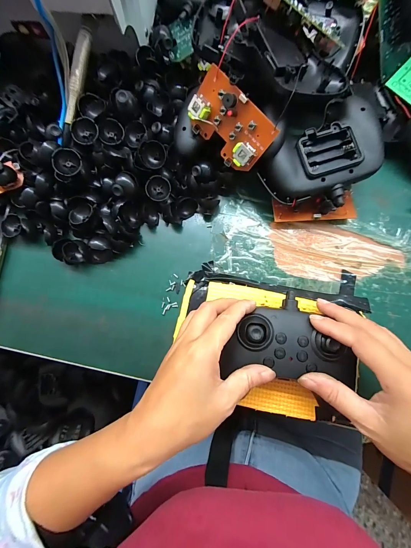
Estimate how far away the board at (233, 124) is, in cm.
25.4
